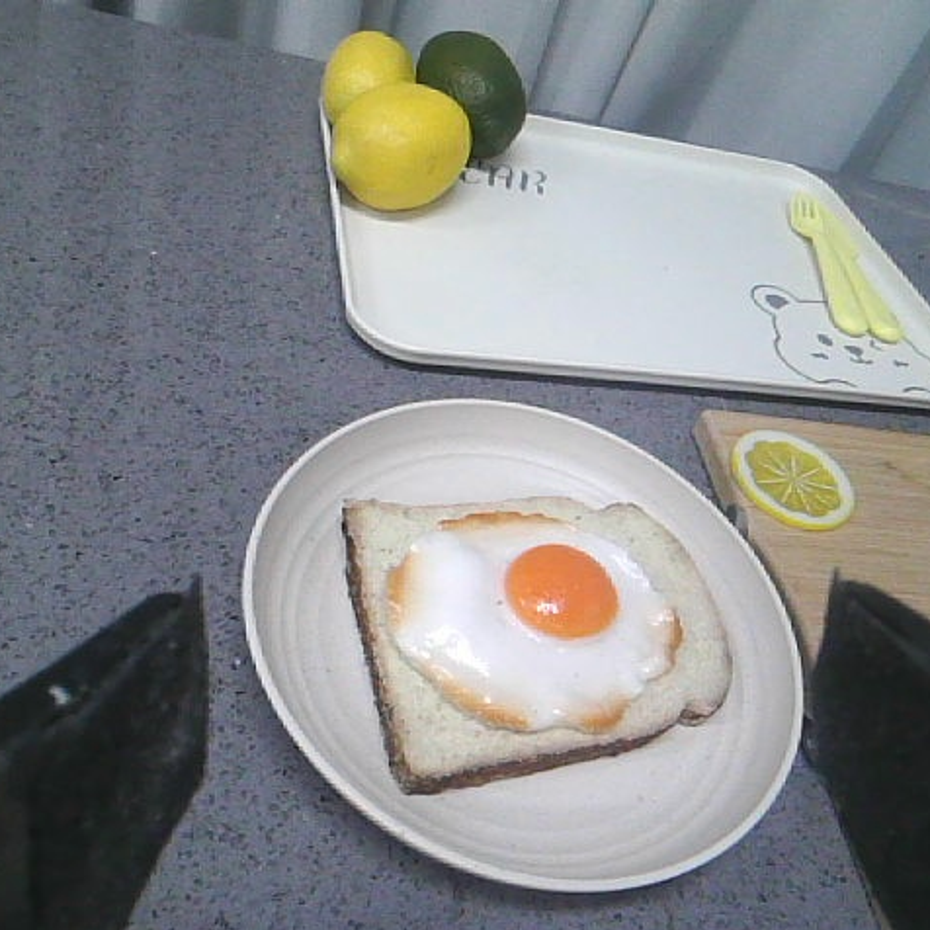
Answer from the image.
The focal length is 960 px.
* **depth at the plate at pixel (x=626, y=821):** 30.6 cm
* **distance from camera to the white rectangular tray at pixel (x=616, y=254):** 58.0 cm
* **the plate at pixel (x=626, y=821) measured width:** 19.3 cm
